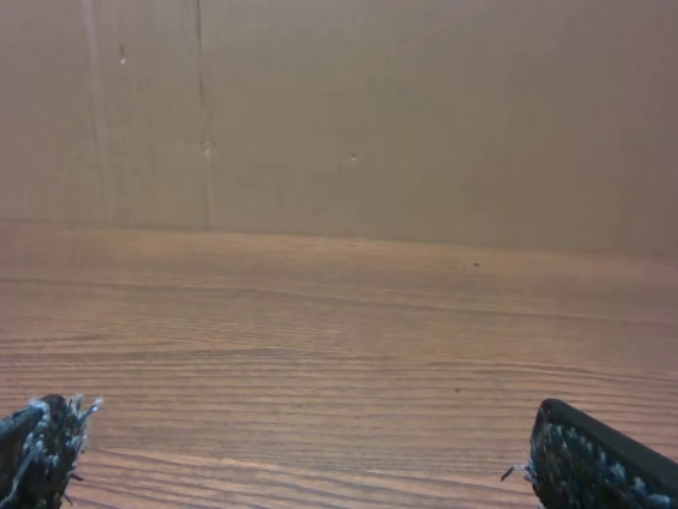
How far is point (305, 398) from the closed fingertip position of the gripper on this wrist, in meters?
0.277

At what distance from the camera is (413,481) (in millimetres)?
299

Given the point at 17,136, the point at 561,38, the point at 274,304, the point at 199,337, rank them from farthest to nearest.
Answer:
the point at 17,136, the point at 561,38, the point at 274,304, the point at 199,337

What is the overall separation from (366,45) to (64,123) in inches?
15.92

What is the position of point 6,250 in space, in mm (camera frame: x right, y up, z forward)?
(-419, 4, 548)

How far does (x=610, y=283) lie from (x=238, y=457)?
1.608 feet

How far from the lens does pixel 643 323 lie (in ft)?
1.620

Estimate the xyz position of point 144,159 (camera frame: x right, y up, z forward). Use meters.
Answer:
(-0.262, 0.128, 0.601)

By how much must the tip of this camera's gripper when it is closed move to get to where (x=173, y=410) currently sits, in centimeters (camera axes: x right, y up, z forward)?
(-11.9, -8.3, 24.2)

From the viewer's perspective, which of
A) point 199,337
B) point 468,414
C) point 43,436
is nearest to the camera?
point 43,436

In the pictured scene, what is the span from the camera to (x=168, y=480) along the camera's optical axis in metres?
0.284

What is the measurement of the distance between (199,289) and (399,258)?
0.830ft

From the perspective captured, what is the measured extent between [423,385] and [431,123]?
342 millimetres

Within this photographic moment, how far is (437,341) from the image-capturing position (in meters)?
0.439

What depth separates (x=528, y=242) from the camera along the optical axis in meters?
0.651

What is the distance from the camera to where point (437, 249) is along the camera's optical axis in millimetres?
626

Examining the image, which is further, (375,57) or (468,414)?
(375,57)

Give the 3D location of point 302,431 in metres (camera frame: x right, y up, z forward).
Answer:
(-0.026, -0.128, 0.329)

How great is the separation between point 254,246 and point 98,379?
0.915 ft

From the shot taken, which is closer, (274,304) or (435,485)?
(435,485)

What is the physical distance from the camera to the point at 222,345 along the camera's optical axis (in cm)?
41.1

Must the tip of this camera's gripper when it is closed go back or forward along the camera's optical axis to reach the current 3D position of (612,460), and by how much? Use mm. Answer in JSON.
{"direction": "back", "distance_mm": 20}

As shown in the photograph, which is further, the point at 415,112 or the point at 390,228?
the point at 390,228

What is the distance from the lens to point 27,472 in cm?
7.5

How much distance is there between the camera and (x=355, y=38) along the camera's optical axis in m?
0.543

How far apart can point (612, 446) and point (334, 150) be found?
550mm

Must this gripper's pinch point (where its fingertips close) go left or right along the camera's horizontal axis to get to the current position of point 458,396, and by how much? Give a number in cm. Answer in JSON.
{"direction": "right", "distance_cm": 10.2}
